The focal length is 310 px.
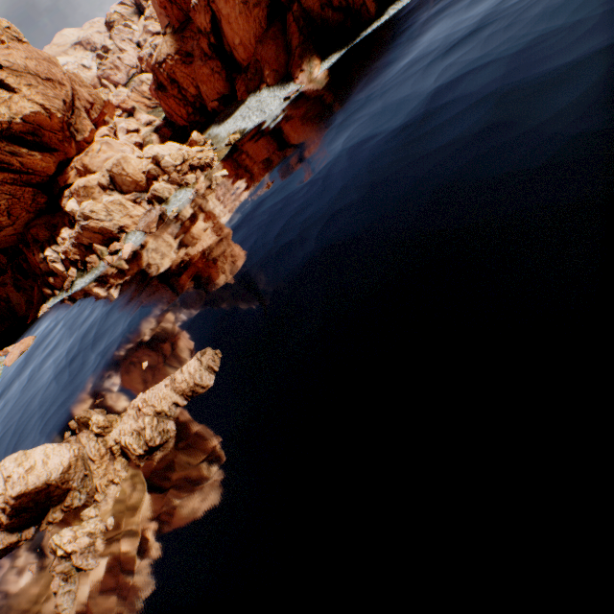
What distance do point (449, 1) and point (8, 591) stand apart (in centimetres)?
4701

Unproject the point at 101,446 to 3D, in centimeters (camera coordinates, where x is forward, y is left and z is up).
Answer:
(1395, 935, -634)

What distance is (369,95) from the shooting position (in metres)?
23.5

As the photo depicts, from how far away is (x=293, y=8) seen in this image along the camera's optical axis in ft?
134

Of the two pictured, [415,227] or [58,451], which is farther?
[58,451]

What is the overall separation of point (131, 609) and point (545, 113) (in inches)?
831

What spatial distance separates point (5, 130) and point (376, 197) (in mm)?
51307

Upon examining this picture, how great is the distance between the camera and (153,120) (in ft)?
246

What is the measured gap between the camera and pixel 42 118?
4100 centimetres

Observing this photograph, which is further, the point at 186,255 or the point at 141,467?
the point at 186,255

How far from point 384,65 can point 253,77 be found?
29.5 metres

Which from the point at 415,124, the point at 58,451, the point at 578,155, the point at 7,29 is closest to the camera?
the point at 578,155

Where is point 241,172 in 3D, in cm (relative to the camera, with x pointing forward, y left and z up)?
(3181, 681, 1397)

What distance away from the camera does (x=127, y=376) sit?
1802 cm

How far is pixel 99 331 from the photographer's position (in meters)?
26.4

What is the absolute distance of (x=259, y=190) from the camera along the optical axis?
81.5ft

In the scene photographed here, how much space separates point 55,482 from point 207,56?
219 ft

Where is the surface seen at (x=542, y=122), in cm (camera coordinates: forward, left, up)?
(1118, -858, 673)

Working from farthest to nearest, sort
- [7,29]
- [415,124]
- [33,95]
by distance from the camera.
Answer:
[7,29], [33,95], [415,124]

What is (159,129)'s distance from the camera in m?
72.7

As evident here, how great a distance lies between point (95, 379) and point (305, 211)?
17559 millimetres

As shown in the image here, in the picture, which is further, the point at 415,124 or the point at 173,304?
the point at 173,304

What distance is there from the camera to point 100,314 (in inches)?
1167
